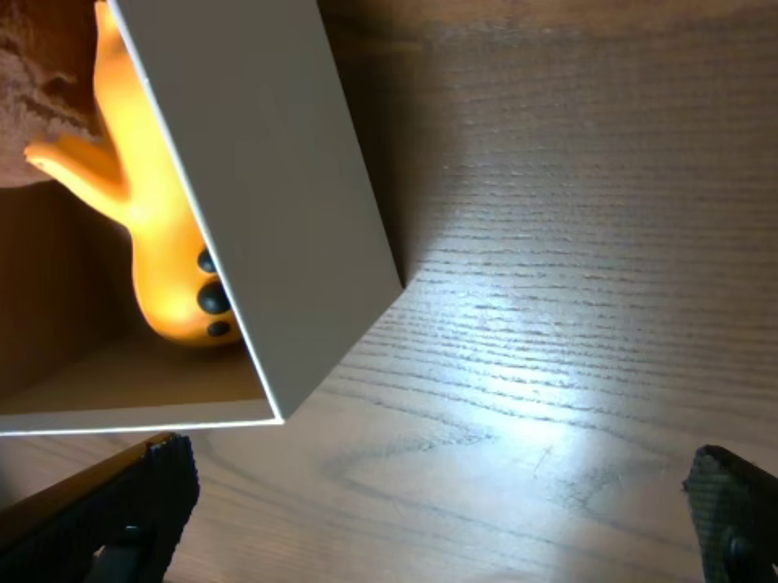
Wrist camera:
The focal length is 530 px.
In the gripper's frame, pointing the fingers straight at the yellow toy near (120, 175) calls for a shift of 117 millimeters left and 30 millimeters up.
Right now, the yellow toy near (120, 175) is 170 millimeters from the gripper tips.
